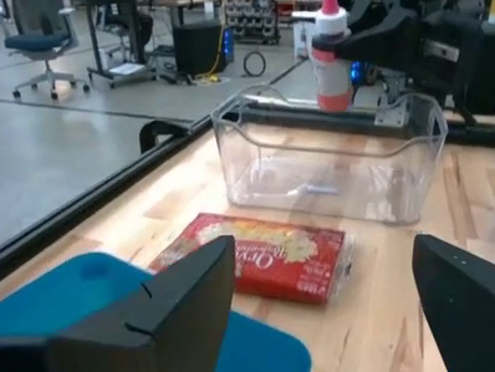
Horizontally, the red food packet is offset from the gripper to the left.
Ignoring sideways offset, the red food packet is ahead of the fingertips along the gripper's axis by 213 mm.
